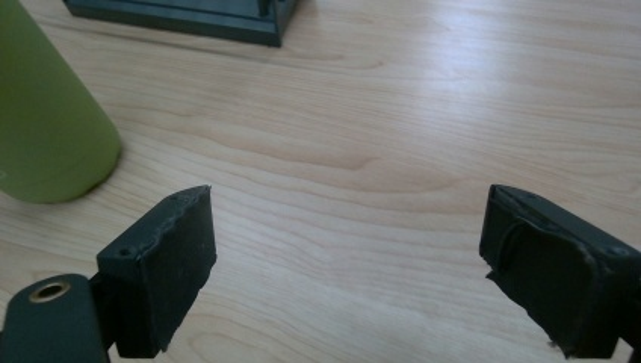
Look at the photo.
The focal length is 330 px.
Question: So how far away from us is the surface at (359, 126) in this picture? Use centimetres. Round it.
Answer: Approx. 22 centimetres.

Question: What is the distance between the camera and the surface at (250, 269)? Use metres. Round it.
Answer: Approx. 0.17 metres.

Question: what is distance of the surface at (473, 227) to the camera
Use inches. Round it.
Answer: Approx. 7 inches.

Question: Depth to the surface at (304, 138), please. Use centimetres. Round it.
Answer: Approx. 22 centimetres.

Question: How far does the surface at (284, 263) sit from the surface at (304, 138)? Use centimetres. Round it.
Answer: Approx. 9 centimetres.

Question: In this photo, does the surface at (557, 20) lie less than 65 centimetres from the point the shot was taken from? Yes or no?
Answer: Yes.

